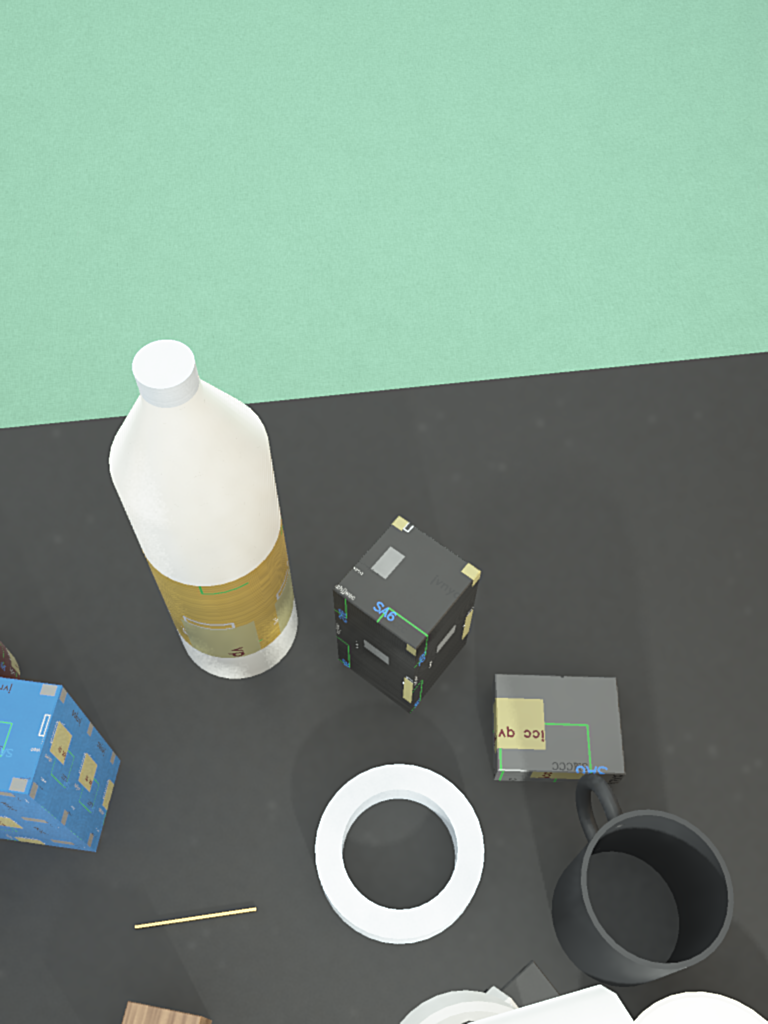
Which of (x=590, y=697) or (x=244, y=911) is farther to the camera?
(x=590, y=697)

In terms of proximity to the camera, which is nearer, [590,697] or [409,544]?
[409,544]

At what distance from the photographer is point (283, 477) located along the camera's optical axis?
81.5 cm

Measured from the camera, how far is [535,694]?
696 millimetres

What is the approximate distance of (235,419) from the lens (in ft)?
1.72

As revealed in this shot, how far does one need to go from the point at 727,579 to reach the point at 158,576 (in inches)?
17.25

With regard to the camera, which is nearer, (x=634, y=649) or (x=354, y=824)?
(x=354, y=824)

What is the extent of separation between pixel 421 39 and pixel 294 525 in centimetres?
175.2

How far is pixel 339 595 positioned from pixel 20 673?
0.875 ft

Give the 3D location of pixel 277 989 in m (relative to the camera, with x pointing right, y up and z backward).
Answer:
(-0.067, -0.301, -0.623)

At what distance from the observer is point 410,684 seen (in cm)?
66.5

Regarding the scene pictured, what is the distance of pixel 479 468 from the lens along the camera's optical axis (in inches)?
32.33

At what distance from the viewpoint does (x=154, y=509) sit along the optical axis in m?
0.53

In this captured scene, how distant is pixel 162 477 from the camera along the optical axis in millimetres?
513

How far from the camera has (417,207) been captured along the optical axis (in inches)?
75.56

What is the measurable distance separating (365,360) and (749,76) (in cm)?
113.2

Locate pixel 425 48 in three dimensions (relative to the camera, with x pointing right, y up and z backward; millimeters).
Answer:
(91, 1016, -2167)
